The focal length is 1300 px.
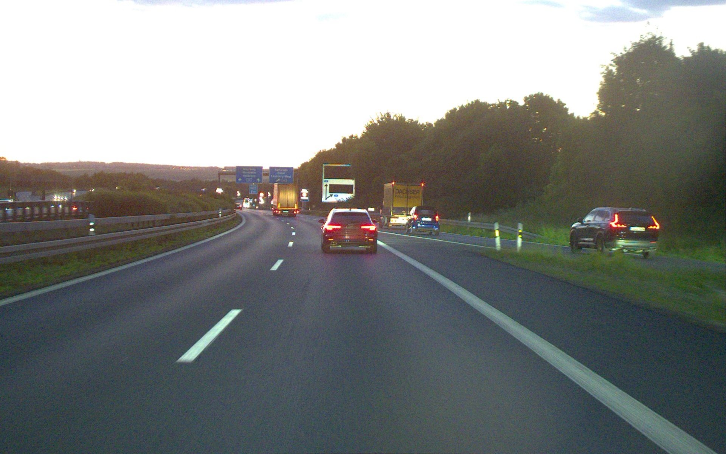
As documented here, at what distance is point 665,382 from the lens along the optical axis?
1120cm

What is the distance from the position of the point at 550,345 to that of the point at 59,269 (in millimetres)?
14378

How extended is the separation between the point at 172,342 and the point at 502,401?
5390mm

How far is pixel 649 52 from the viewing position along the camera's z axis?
70.7 meters

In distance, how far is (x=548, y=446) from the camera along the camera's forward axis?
8.22 metres

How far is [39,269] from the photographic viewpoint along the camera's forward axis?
24.6 metres

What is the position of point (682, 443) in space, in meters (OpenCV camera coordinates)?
(2.07, 1.42, 8.36)

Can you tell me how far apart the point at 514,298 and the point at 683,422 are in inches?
467

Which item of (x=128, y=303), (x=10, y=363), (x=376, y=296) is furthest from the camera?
(x=376, y=296)

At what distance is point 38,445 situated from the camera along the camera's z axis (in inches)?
320

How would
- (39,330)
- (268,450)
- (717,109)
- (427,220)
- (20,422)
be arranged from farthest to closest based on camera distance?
(427,220) → (717,109) → (39,330) → (20,422) → (268,450)

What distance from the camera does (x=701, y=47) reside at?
6721cm

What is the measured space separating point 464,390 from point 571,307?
889 centimetres

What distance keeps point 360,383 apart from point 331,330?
4705 mm

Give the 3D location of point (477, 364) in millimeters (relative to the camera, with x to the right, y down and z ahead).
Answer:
(1121, 1355, 12433)

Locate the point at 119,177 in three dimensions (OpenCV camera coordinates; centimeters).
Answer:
(-1047, -193, 5628)

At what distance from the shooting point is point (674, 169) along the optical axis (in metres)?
60.4

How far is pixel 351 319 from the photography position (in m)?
17.3

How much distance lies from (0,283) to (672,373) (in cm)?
1339

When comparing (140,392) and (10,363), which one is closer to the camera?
(140,392)

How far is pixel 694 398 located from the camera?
10.2 m

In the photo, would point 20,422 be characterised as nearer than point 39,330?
Yes

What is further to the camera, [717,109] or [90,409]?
[717,109]
